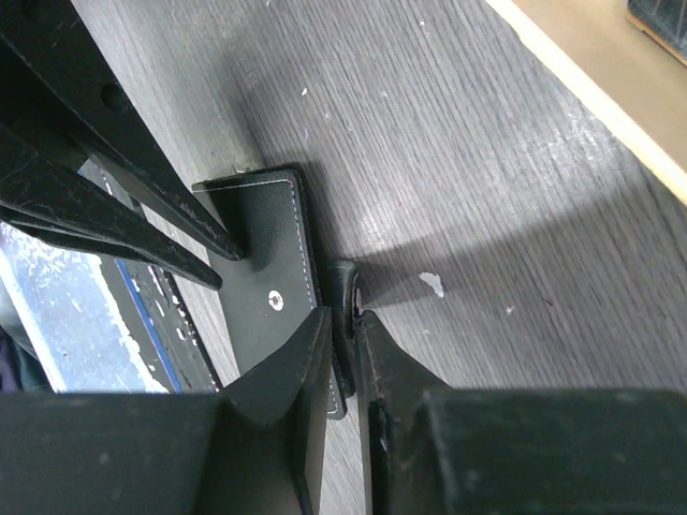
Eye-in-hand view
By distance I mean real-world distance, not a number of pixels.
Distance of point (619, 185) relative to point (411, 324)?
That's roughly 8.4 centimeters.
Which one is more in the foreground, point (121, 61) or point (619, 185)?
Point (619, 185).
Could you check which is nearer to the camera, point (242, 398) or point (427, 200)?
Point (242, 398) is nearer the lens.
